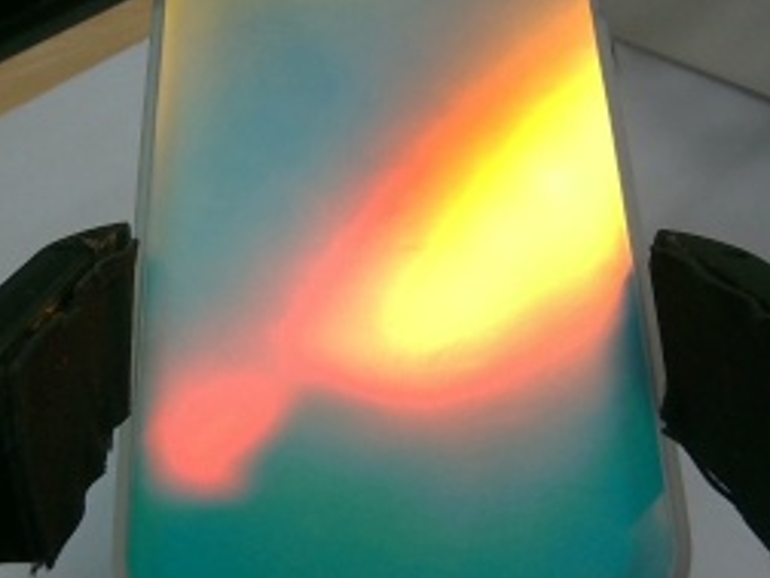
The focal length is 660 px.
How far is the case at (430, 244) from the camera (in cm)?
8.7
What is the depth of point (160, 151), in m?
0.091
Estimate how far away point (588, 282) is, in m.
0.084
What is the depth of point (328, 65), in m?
0.093
